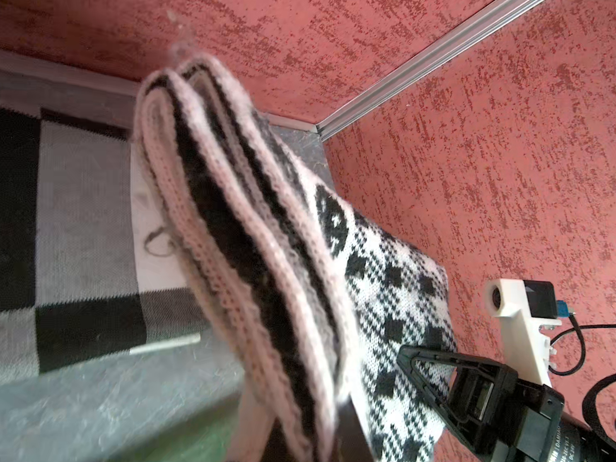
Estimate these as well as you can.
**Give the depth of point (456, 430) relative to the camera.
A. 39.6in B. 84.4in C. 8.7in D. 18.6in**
C. 8.7in

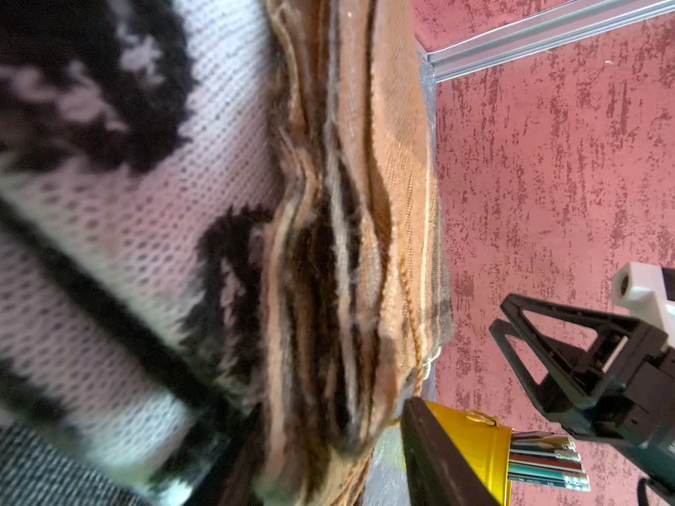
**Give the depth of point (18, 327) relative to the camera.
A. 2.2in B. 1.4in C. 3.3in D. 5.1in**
A. 2.2in

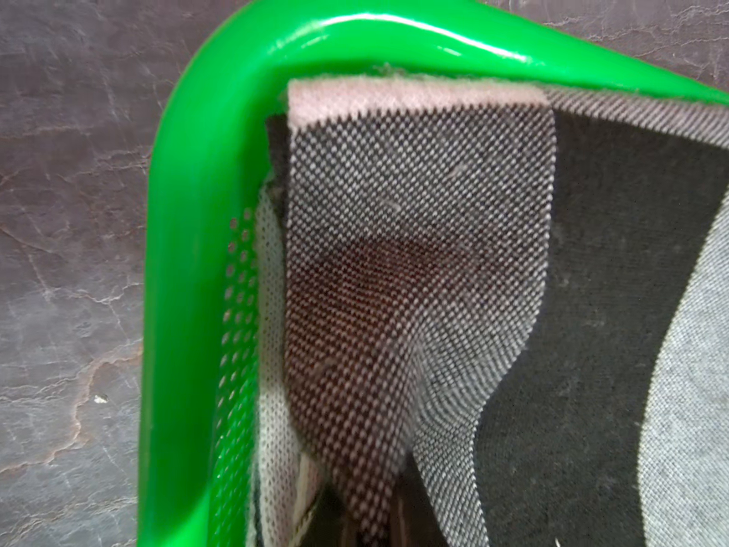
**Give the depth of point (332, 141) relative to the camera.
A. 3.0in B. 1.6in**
A. 3.0in

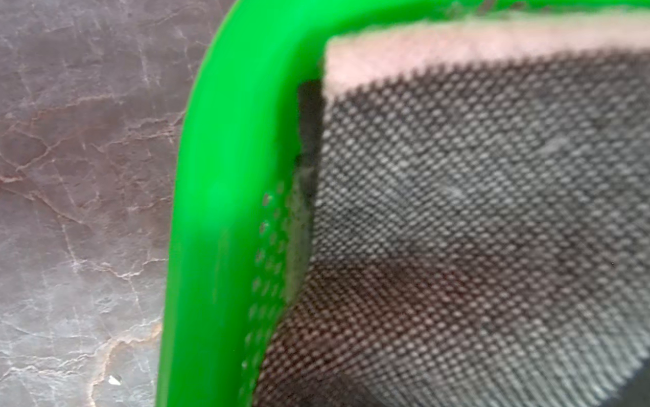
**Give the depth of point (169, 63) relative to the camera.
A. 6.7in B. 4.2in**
A. 6.7in

